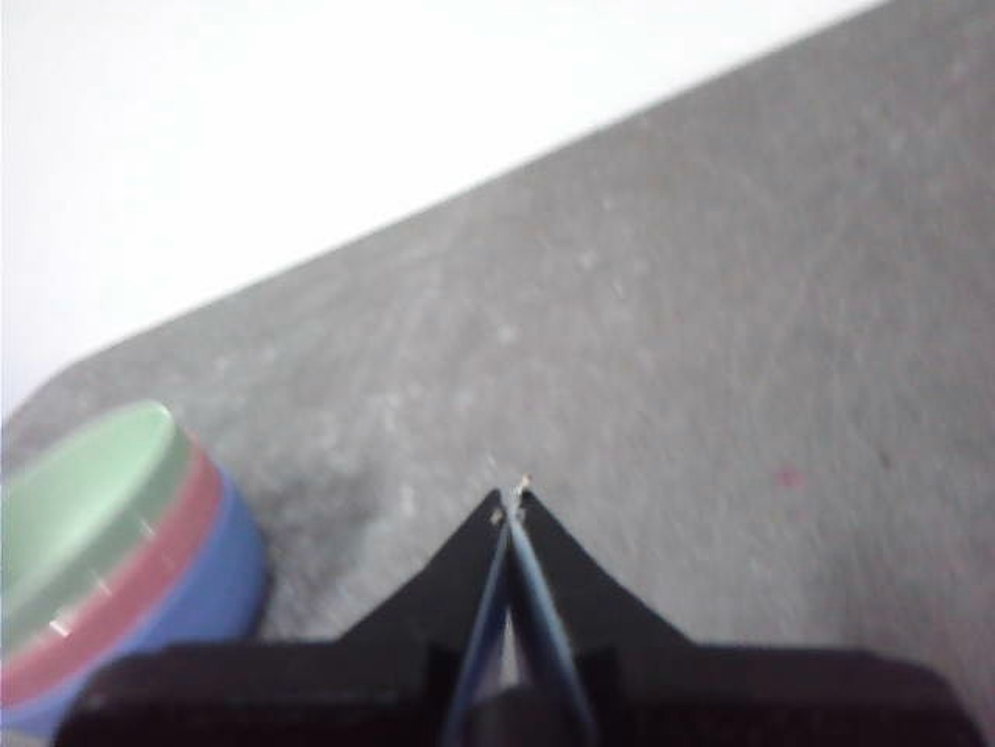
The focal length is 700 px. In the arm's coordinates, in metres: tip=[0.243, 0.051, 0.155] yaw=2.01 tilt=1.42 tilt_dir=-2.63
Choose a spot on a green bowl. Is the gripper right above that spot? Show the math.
Green bowl: at (86, 505)
Where the gripper would land: below the image
Offset right in the image ≈ -0.292 m
Offset up in the image ≈ 0.204 m
Image right, in the arm's axes = (cos(yaw), sin(yaw)) = (cos(2.01), sin(2.01)) = (-0.425, 0.905)
Image up, in the arm's axes = (-sin(yaw), cos(yaw)) = (-0.905, -0.425)
Move = offset right × image right + offset up × image up = -0.292 × (-0.425, 0.905) + 0.204 × (-0.905, -0.425) = (-0.061, -0.351) m
Goal = tip + move = (0.243, 0.051) + (-0.061, -0.351) = (0.182, -0.300) m
Length of the move = √((-0.061)² + (-0.351)²) = 0.356 m
Lined up (within 0.02 m)? 0.356 ≥ 0.02, so no
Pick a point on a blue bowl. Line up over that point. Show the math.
Blue bowl: at (219, 584)
Where the gripper would land: below the image
Offset right in the image ≈ -0.187 m
Offset up in the image ≈ 0.127 m
Image right, in the arm's axes = (cos(yaw), sin(yaw)) = (cos(2.01), sin(2.01)) = (-0.425, 0.905)
Image up, in the arm's axes = (-sin(yaw), cos(yaw)) = (-0.905, -0.425)
Move = offset right × image right + offset up × image up = -0.187 × (-0.425, 0.905) + 0.127 × (-0.905, -0.425) = (-0.035, -0.223) m
Goal = tip + move = (0.243, 0.051) + (-0.035, -0.223) = (0.208, -0.172) m
Length of the move = √((-0.035)² + (-0.223)²) = 0.226 m
Lined up before the move (within 0.02 m)? 0.226 ≥ 0.02, so no
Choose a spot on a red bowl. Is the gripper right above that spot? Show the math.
Red bowl: at (117, 598)
Where the gripper would land: below the image
Offset right in the image ≈ -0.201 m
Offset up in the image ≈ 0.098 m
Image right, in the arm's axes = (cos(yaw), sin(yaw)) = (cos(2.01), sin(2.01)) = (-0.425, 0.905)
Image up, in the arm's axes = (-sin(yaw), cos(yaw)) = (-0.905, -0.425)
Move = offset right × image right + offset up × image up = -0.201 × (-0.425, 0.905) + 0.098 × (-0.905, -0.425) = (-0.003, -0.224) m
Goal = tip + move = (0.243, 0.051) + (-0.003, -0.224) = (0.240, -0.173) m
Length of the move = √((-0.003)² + (-0.224)²) = 0.224 m
Lined up (within 0.02 m)? 0.224 ≥ 0.02, so no
